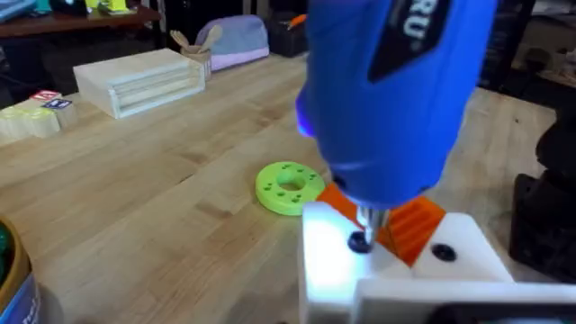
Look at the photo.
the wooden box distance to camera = 56.9 cm.
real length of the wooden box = 21.8 cm.
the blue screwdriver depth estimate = 10.1 cm.
